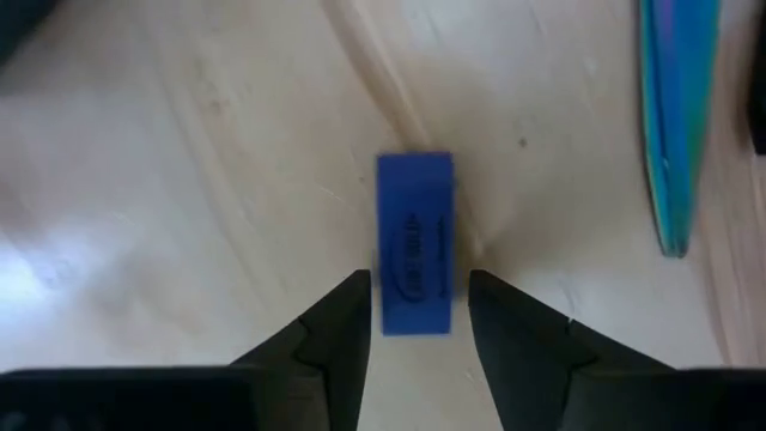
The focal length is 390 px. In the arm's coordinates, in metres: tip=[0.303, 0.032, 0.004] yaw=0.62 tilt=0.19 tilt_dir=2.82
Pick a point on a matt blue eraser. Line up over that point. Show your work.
Matt blue eraser: pixel (417, 243)
Spot straight below the gripper: (422, 286)
Offset right in the picture ≈ -0.002 m
Offset up in the picture ≈ 0.013 m
Picture right, in the arm's axes = (cos(yaw), sin(yaw)) = (cos(0.62), sin(0.62)) = (0.814, 0.581)
Picture up, in the arm's axes = (-sin(yaw), cos(yaw)) = (-0.581, 0.814)
Move = offset right * picture right + offset up * picture up = -0.002 * (0.814, 0.581) + 0.013 * (-0.581, 0.814) = (-0.009, 0.009) m
New position = tip + move = (0.303, 0.032) + (-0.009, 0.009) = (0.294, 0.041) m
Length of the move = sqrt((-0.009)^2 + 0.009^2) = 0.013 m
Already lined up (within 0.02 m)? 0.013 < 0.02, so yes
